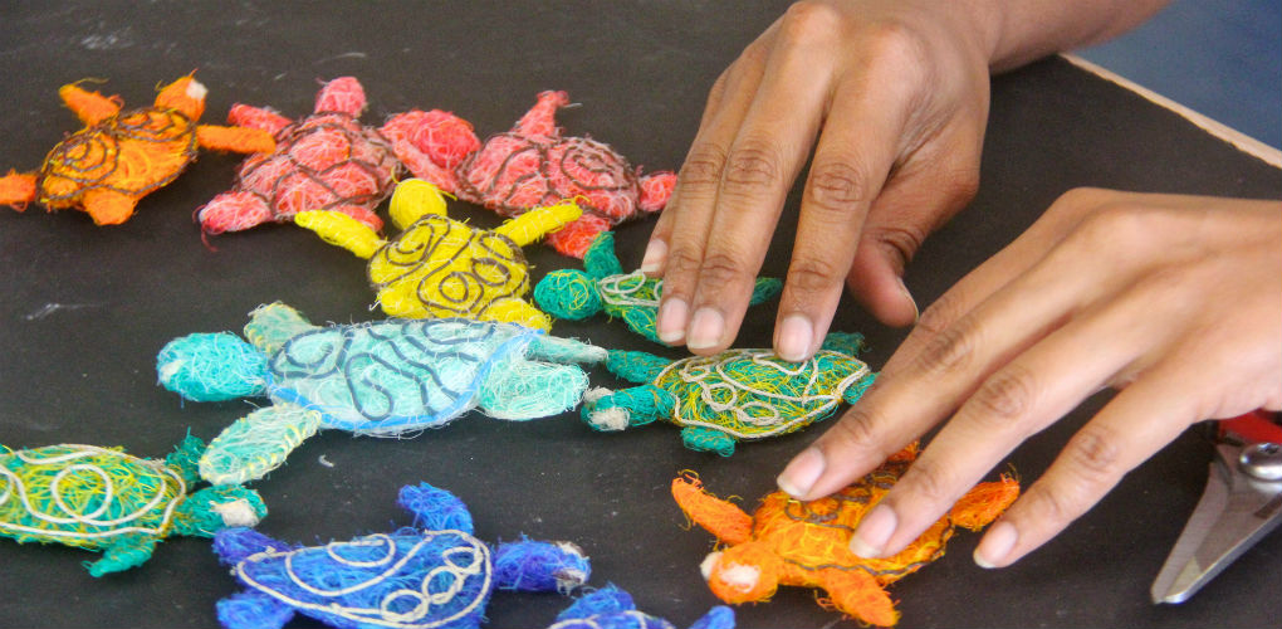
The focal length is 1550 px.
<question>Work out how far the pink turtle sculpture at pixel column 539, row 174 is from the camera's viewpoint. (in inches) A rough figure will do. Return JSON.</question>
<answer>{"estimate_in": 21}</answer>
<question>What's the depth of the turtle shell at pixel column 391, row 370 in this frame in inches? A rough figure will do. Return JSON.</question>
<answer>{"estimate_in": 18}</answer>
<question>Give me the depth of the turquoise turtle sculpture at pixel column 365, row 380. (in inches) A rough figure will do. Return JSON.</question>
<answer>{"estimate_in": 18}</answer>
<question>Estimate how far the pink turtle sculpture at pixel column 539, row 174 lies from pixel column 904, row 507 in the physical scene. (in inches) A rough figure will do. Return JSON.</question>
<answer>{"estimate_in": 8}</answer>
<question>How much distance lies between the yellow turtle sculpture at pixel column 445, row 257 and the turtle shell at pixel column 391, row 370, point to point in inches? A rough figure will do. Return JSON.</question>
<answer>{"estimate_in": 2}</answer>
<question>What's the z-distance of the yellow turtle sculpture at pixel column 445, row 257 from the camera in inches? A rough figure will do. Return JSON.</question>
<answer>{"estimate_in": 20}</answer>
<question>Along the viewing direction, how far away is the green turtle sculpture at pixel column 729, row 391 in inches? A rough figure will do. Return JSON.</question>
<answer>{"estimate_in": 18}</answer>
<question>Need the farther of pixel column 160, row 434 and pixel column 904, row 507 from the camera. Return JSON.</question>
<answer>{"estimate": "pixel column 160, row 434"}</answer>
